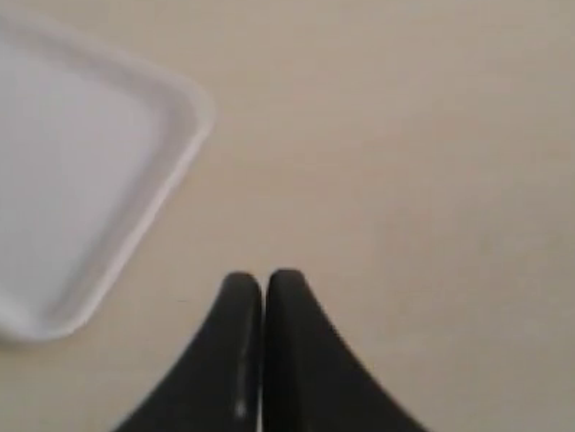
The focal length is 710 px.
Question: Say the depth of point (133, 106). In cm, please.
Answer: Roughly 46.3 centimetres.

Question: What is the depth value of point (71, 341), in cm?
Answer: Roughly 39.9 centimetres.

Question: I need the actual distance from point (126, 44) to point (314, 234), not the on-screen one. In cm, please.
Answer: Roughly 19.3 centimetres.

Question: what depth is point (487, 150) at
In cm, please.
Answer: Roughly 45.7 centimetres.

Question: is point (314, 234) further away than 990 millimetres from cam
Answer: No.

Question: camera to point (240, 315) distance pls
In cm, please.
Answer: Roughly 10.1 centimetres.

